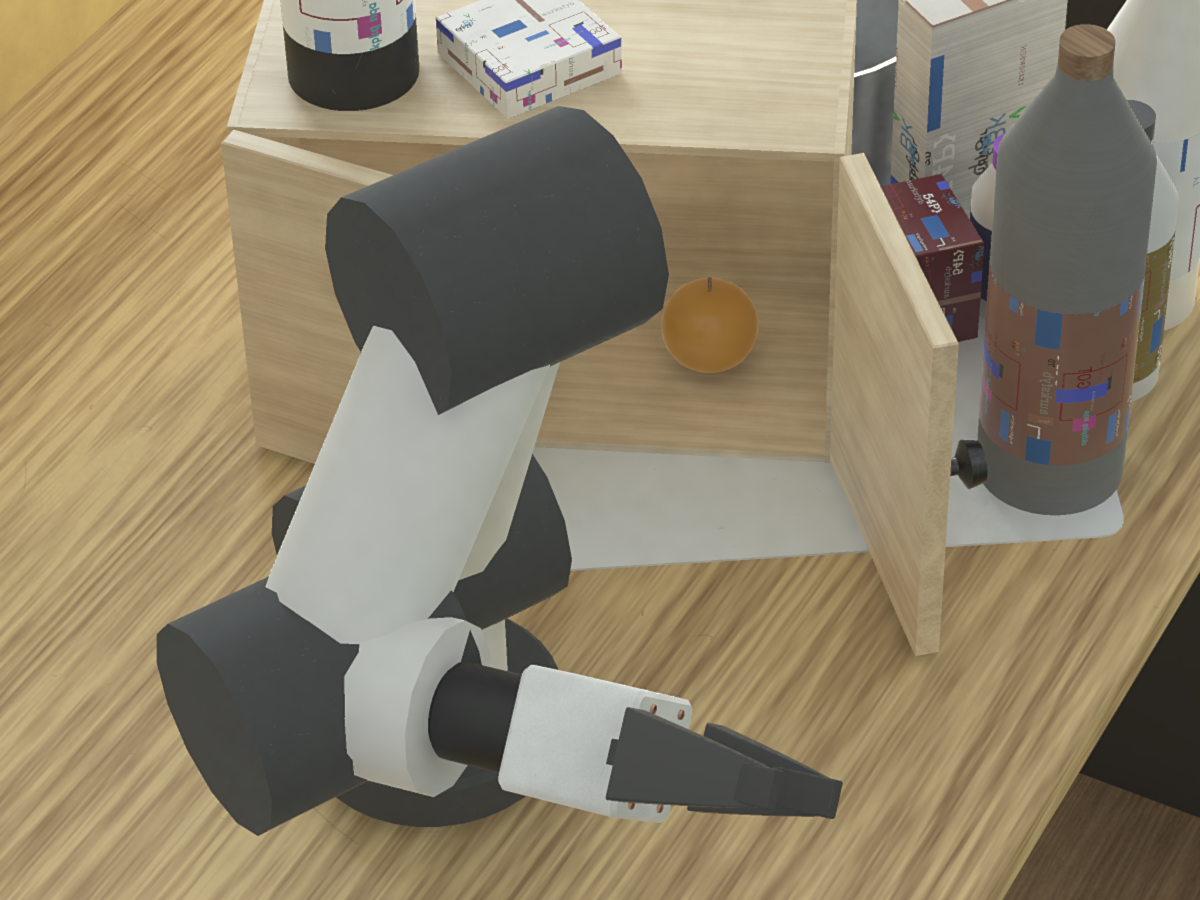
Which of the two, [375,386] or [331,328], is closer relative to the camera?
[375,386]

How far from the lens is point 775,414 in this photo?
2123 mm

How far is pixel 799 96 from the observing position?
1982 mm

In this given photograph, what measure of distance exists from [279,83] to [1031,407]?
18.53 inches

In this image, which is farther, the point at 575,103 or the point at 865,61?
the point at 865,61

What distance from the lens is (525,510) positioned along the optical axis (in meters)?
1.812

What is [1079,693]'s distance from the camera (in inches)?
76.97

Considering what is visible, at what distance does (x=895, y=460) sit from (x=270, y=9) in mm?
461

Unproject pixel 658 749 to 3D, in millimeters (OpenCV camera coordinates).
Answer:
(26, 132, 1534)

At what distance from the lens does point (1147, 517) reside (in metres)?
2.060

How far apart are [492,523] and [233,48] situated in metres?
0.769

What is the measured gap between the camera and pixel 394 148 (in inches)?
85.35

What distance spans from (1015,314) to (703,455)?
0.231m

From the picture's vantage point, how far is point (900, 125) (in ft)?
7.260

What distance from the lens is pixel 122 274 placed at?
7.373ft

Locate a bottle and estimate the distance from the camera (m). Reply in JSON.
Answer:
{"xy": [1066, 286], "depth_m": 1.943}

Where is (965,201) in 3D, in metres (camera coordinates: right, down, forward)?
(0.235, -0.160, 2.240)

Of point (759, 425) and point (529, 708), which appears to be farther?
point (759, 425)
